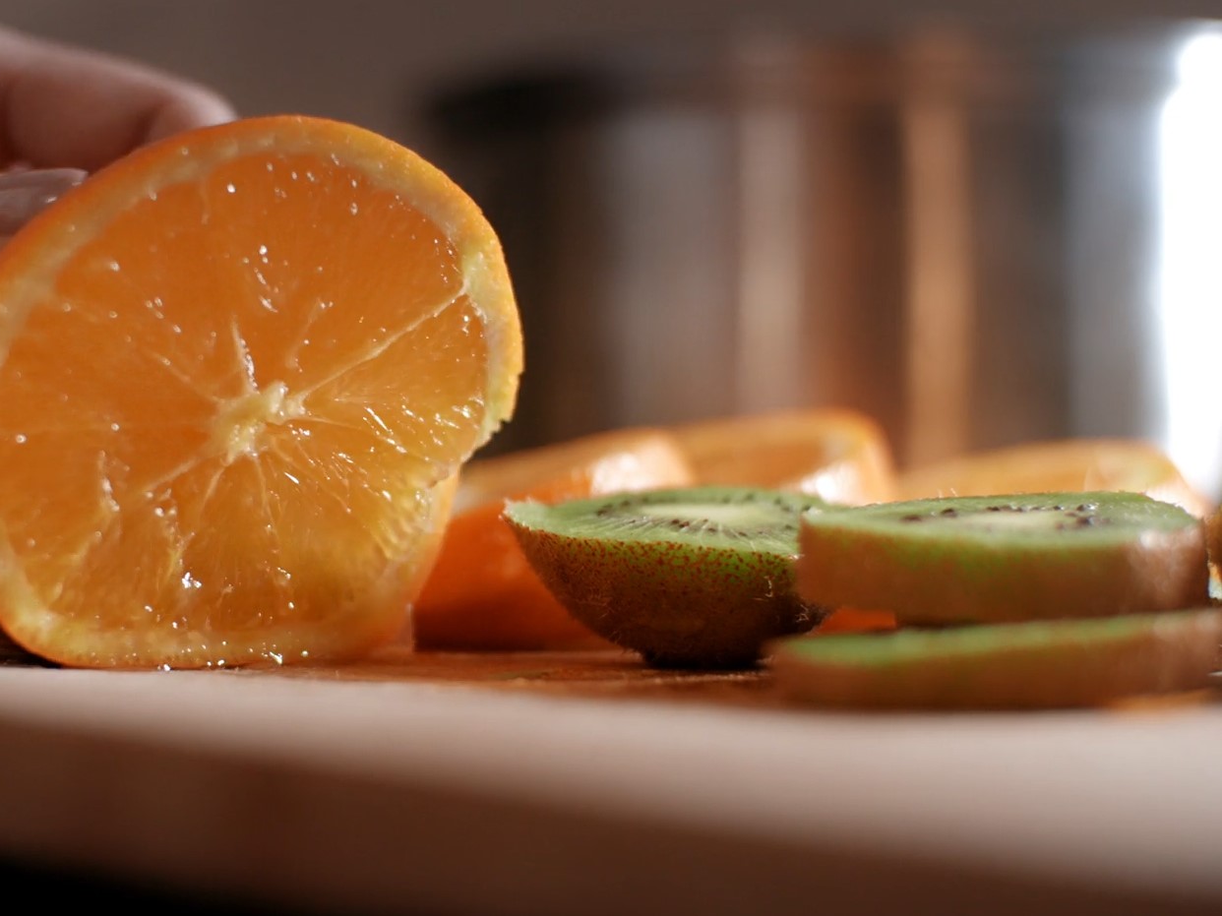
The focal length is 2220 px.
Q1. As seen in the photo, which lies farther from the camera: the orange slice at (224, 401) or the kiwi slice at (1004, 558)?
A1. the orange slice

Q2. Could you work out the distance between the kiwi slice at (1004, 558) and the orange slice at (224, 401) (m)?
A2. 0.100 meters

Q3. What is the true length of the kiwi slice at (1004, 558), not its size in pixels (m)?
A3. 0.045 meters

